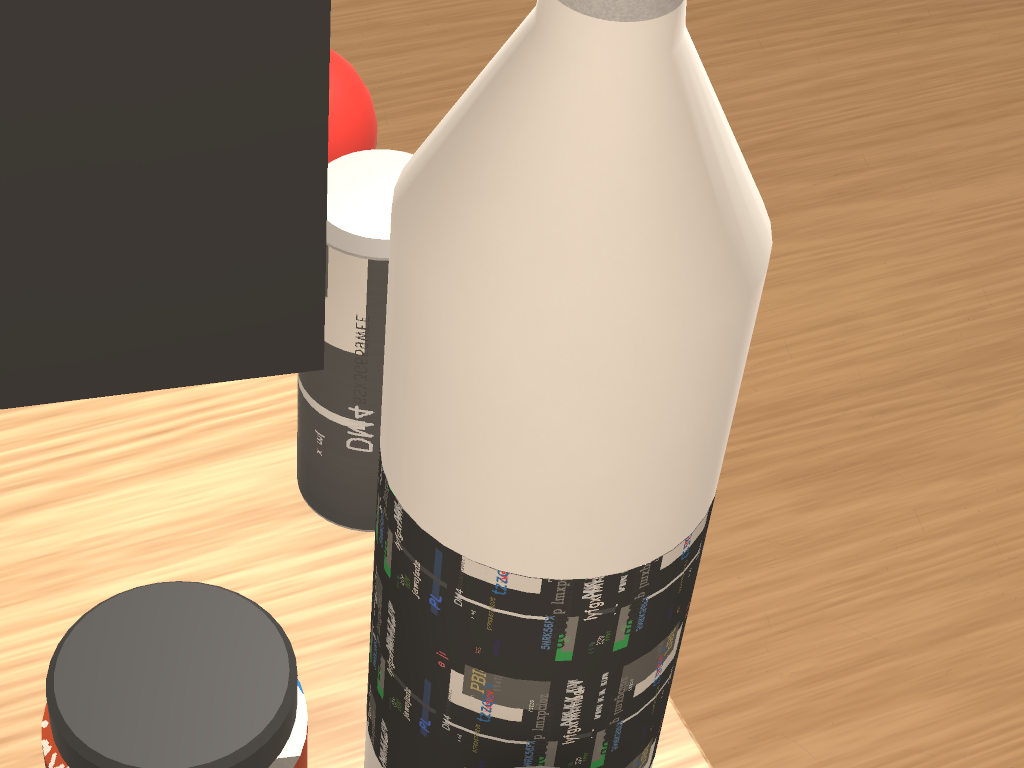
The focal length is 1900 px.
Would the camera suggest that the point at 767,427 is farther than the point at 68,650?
Yes

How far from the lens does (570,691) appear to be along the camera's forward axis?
0.493 m

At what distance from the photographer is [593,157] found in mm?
396

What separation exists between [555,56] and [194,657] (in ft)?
0.573

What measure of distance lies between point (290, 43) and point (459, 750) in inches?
7.63

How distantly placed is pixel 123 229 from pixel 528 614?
156 millimetres

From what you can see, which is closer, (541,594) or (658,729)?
(541,594)

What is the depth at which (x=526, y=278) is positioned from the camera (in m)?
0.405

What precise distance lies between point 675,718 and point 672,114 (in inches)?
11.09

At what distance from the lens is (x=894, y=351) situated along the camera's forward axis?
1667 millimetres

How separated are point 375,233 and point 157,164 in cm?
9.2

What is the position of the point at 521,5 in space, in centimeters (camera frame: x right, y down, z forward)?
(1.0, -40.0, 201.1)

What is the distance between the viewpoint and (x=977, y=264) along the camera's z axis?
1.763 meters

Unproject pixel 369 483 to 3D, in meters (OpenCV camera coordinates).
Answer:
(-0.049, 0.034, 0.649)

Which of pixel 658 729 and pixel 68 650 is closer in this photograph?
pixel 68 650

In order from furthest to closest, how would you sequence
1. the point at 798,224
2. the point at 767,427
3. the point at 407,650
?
1. the point at 798,224
2. the point at 767,427
3. the point at 407,650

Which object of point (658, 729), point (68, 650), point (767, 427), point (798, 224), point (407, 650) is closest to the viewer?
point (68, 650)

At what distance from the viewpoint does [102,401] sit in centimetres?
70.7

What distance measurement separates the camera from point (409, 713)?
0.521 m

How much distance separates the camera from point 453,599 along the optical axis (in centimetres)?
47.6

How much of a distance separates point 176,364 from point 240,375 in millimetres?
20

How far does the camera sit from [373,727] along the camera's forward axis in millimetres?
553

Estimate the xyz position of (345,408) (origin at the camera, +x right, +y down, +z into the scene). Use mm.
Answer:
(-55, 8, 626)
